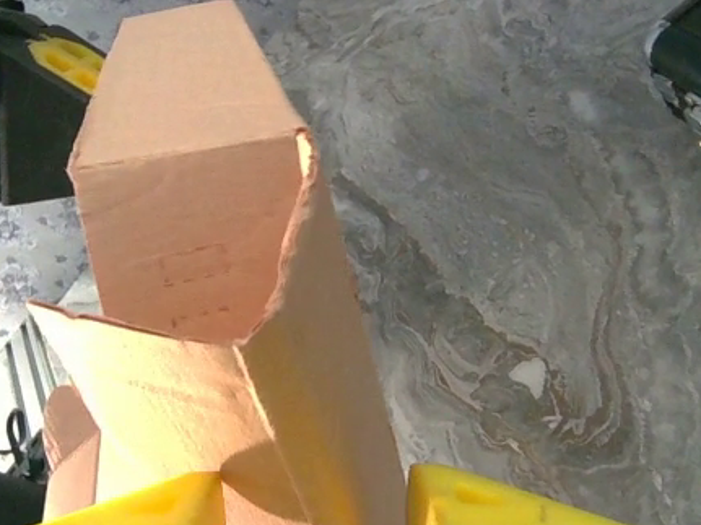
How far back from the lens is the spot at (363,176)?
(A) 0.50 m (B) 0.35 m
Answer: (A) 0.50 m
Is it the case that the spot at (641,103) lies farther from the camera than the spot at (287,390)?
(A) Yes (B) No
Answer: (A) Yes
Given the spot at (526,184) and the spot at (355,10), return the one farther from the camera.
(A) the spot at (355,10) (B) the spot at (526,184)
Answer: (A) the spot at (355,10)
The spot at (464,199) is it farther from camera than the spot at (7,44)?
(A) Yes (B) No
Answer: (A) Yes
